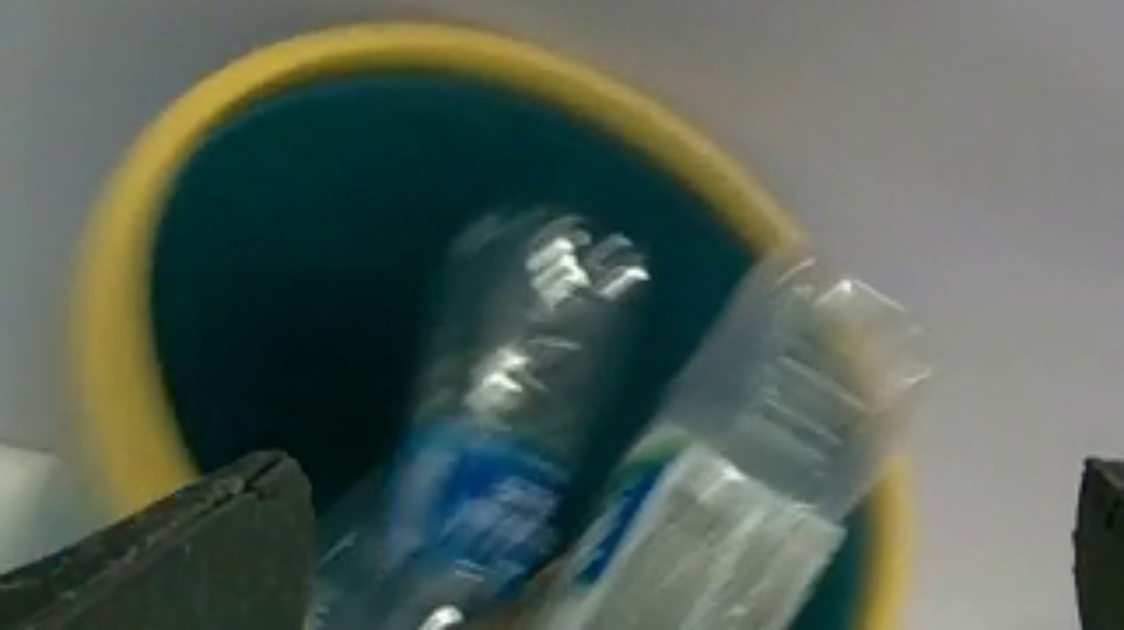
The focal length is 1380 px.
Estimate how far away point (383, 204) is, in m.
0.448
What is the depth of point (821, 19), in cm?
45.8
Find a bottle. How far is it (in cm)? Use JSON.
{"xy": [698, 565], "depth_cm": 40.2}
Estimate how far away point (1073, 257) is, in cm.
56.8
